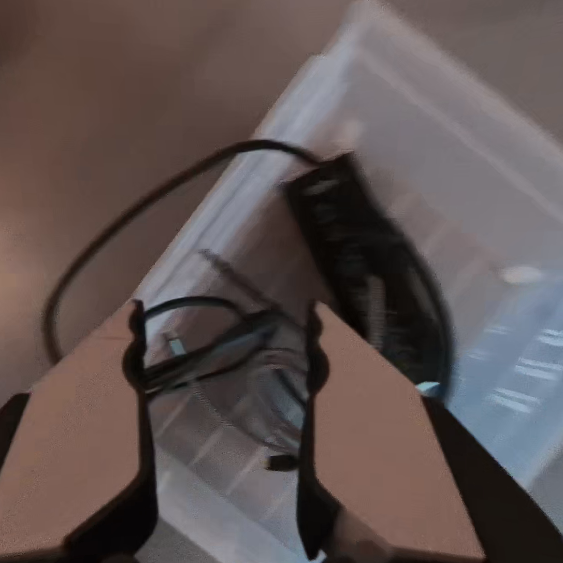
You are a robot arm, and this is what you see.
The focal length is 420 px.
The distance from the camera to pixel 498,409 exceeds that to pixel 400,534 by 19.9 cm.
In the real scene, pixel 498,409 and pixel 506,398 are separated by 0.8 cm, point to point.
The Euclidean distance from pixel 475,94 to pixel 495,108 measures 1.2 cm.
